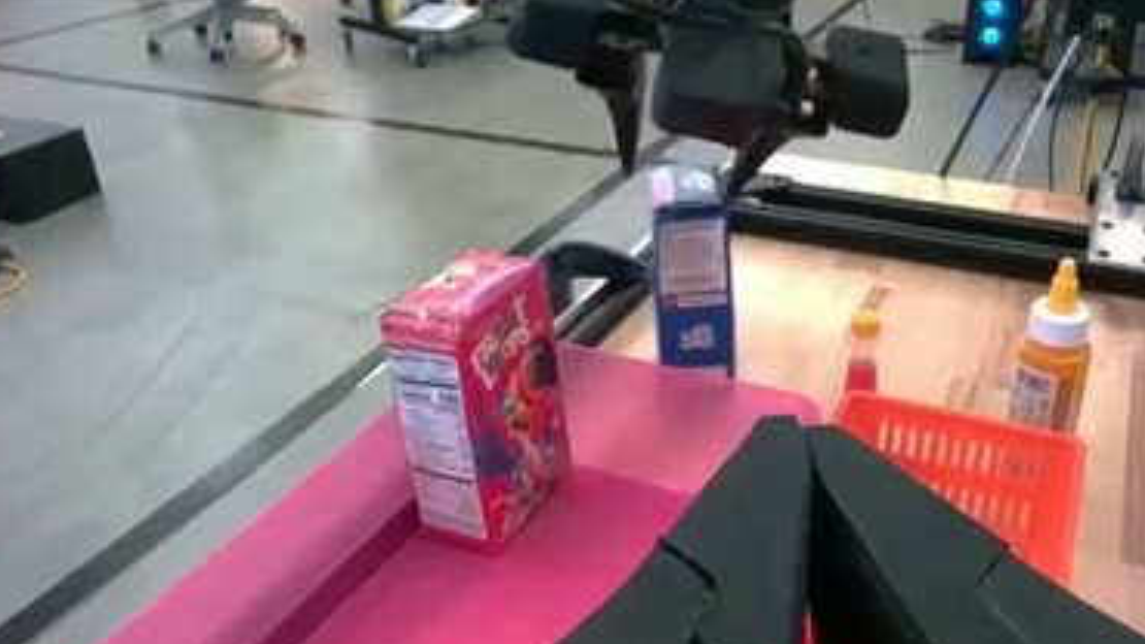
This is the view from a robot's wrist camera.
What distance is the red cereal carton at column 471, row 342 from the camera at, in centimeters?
Roughly 42 centimeters from the viewpoint.
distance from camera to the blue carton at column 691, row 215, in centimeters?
Around 52 centimeters.
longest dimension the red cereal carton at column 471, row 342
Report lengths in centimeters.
It comes to about 13 centimeters.
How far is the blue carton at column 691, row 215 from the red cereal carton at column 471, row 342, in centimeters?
Straight line: 15 centimeters.
